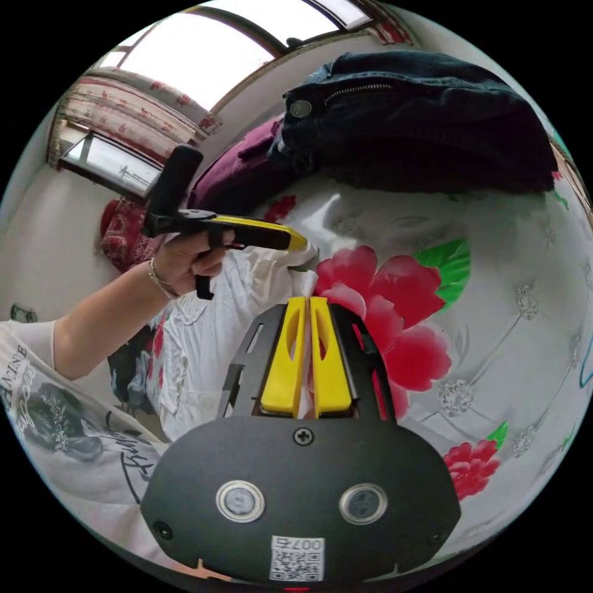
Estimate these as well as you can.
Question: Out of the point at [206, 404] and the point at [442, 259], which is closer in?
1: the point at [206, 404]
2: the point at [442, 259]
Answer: 2

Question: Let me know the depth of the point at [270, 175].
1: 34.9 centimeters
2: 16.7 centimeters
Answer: 1

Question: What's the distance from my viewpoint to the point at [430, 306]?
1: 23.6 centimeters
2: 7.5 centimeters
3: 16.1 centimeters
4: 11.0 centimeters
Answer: 3

